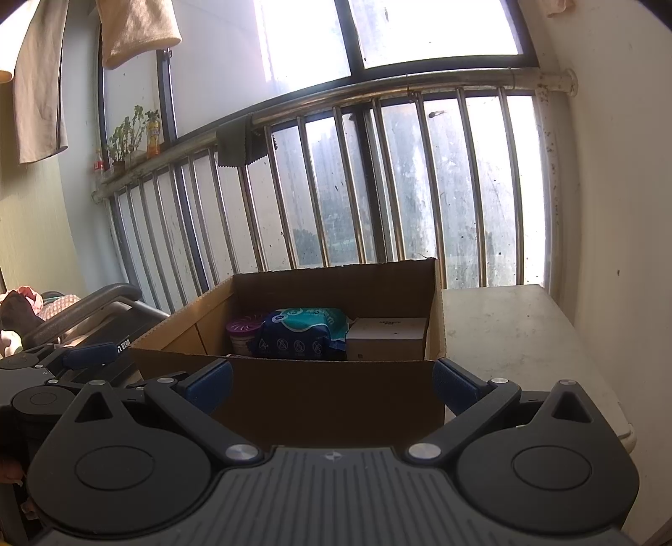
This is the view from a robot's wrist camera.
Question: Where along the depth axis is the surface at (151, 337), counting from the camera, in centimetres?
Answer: 30.4 cm

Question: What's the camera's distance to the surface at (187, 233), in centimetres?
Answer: 117.0 cm

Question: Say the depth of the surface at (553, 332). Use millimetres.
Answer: 356 mm

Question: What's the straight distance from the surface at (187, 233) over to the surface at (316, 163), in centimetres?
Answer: 62.3 cm

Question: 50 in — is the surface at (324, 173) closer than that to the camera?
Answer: Yes

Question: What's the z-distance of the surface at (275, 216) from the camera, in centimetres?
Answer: 103.7 cm

